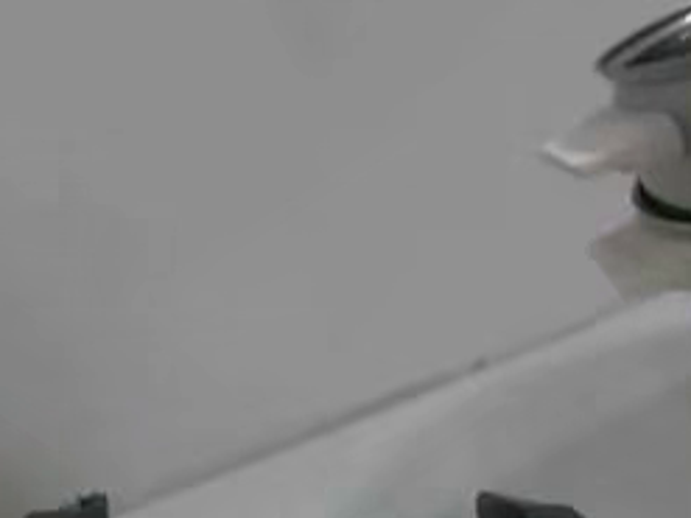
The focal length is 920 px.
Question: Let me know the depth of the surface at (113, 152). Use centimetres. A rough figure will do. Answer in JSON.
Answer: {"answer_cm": 73}

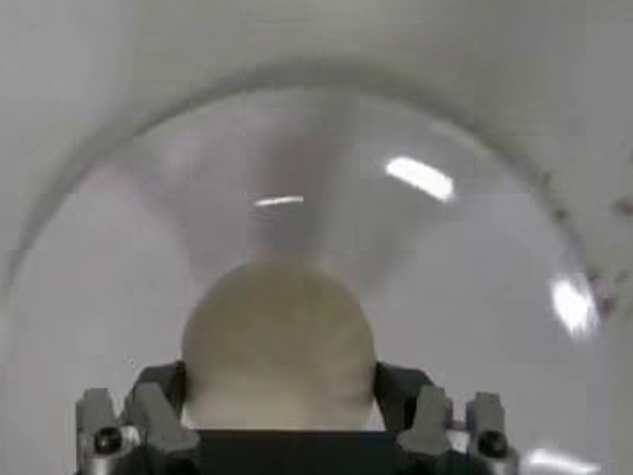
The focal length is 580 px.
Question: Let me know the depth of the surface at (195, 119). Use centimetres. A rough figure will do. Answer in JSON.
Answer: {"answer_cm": 29}

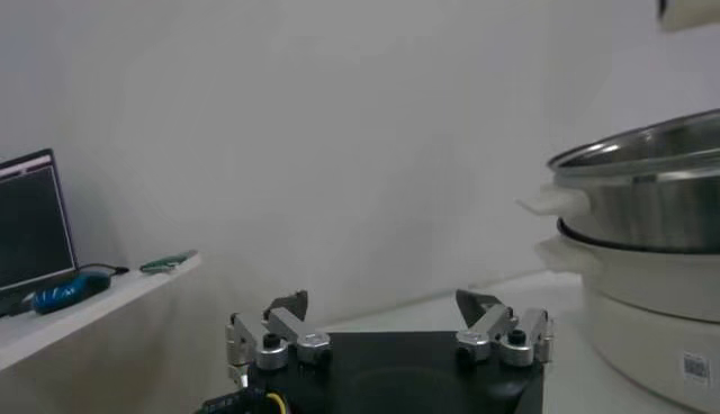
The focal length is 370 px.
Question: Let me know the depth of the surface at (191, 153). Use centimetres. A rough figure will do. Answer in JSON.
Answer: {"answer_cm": 72}

